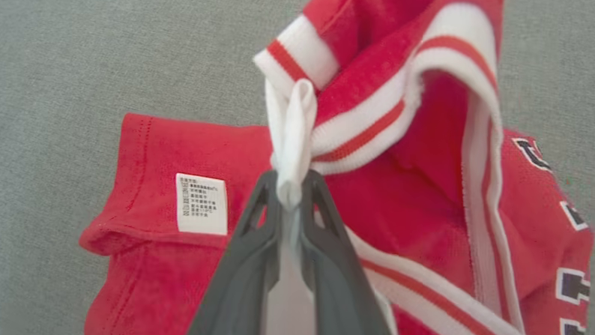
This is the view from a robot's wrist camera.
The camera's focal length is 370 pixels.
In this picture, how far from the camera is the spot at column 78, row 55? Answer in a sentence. The distance from the camera to the spot at column 78, row 55 is 282 millimetres.
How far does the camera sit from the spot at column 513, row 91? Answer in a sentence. In camera coordinates, the spot at column 513, row 91 has a depth of 225 millimetres.
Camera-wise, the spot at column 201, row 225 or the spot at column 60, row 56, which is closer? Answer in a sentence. Between the spot at column 201, row 225 and the spot at column 60, row 56, the one that comes first in depth is the spot at column 201, row 225.
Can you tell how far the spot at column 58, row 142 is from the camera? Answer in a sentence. The spot at column 58, row 142 is at a depth of 257 millimetres.
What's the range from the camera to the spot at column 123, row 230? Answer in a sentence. The distance between the lens and the spot at column 123, row 230 is 198 millimetres.
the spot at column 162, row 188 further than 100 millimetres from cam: Yes.
